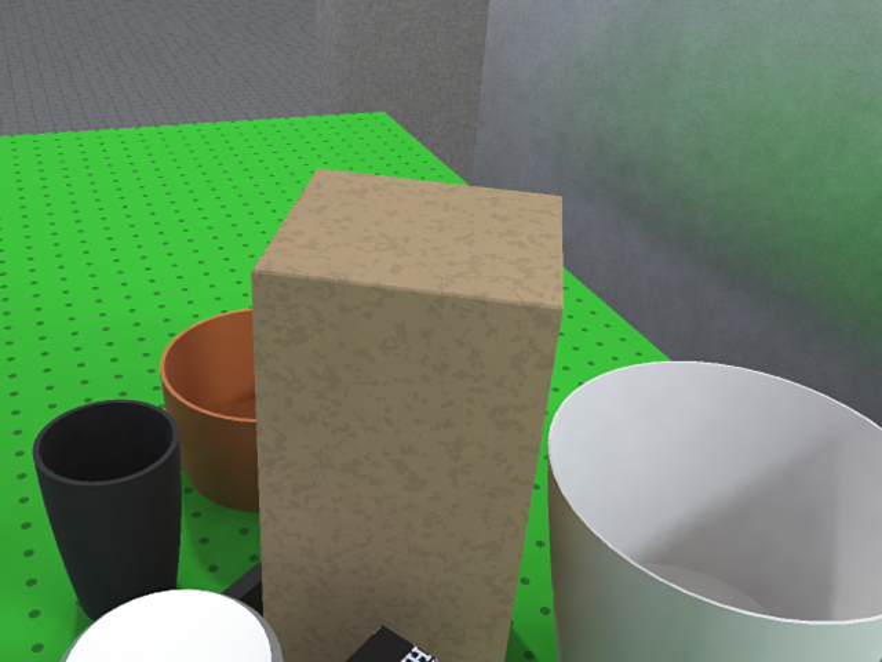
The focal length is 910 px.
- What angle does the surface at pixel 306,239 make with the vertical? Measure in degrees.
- Roughly 90°.
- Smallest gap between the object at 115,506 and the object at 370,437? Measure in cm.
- Roughly 6.0 centimeters.
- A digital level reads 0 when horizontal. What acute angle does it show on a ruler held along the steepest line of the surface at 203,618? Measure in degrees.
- Roughly 0°.
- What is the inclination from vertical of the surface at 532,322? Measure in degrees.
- Roughly 0°.
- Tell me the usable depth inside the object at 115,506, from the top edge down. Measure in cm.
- Roughly 8.9 centimeters.
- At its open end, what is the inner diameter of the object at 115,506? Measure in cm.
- Roughly 5.8 centimeters.
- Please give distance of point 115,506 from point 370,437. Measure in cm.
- Roughly 15.2 centimeters.
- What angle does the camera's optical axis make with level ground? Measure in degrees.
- Roughly 31°.
